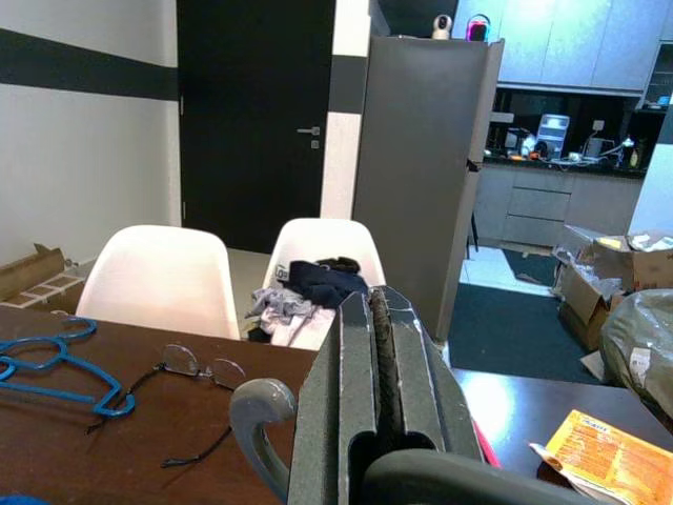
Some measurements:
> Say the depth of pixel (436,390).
Close to 75mm.
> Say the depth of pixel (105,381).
Close to 513mm.
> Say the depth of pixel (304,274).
Close to 1005mm.
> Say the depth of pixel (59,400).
Close to 475mm.
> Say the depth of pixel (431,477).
Close to 62mm.
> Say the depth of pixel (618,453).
Close to 467mm.
